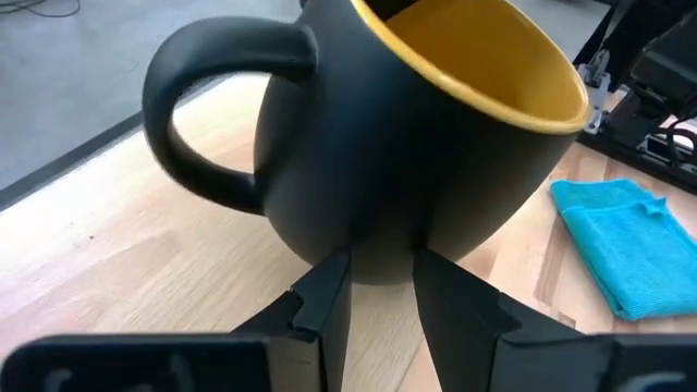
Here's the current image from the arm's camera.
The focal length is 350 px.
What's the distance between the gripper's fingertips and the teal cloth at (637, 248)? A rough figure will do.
It measures 0.40 m.
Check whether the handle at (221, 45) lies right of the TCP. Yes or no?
no
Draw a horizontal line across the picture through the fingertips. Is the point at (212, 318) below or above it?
In the picture, the point at (212, 318) is below the fingertips.
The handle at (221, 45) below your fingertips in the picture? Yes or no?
No.
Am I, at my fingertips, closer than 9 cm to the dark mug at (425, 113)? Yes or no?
yes
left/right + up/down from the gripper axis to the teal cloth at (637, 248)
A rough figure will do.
Move 0.30 m right and 0.12 m down.
